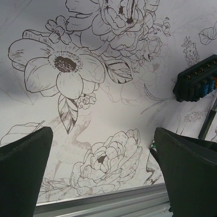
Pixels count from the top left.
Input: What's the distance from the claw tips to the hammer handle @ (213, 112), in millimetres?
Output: 336 mm, roughly.
